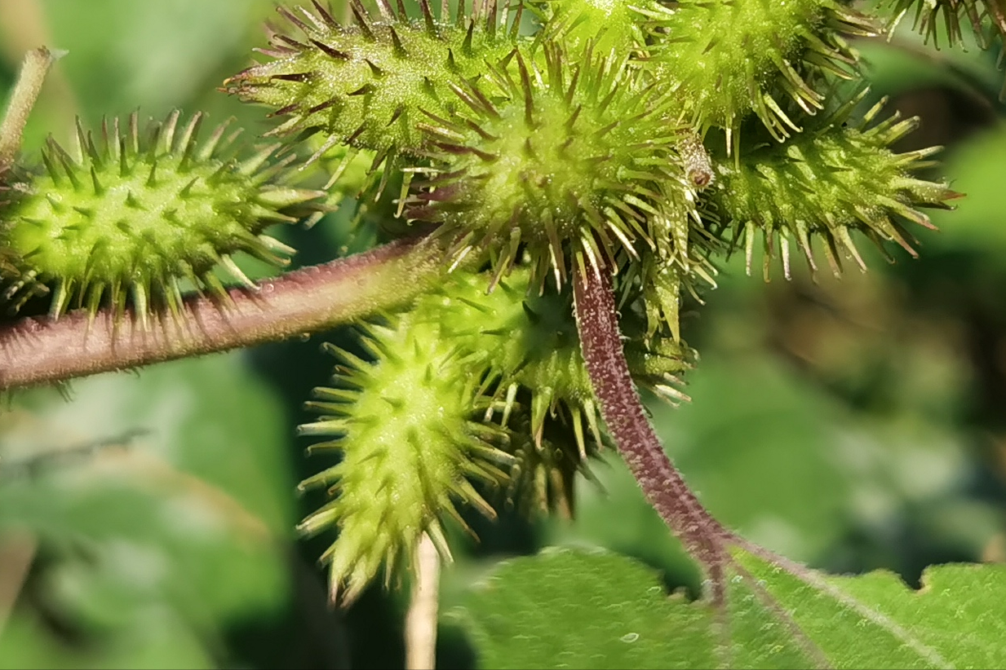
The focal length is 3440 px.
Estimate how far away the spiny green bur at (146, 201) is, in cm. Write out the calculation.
Endpoints: (10, 246), (320, 191)
Real size ≈ 2.2 cm
Size in pixels = √((320 - 10)² + (246 - 191)²) = 315 px
Depth = focal length · real size / size in pixels = 3440 · 2.2 / 315 = 24.0 cm
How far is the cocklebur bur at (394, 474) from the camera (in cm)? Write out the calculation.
Endpoints: (300, 528), (491, 399)
Real size ≈ 1.6 cm
Size in pixels = √((491 - 300)² + (528 - 399)²) = 230 px
Depth = focal length · real size / size in pixels = 3440 · 1.6 / 230 = 23.9 cm
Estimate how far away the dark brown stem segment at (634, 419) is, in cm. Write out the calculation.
Endpoints: (573, 285), (725, 589)
Real size ≈ 2.3 cm
Size in pixels = √((725 - 573)² + (589 - 285)²) = 340 px
Depth = focal length · real size / size in pixels = 3440 · 2.3 / 340 = 23.3 cm
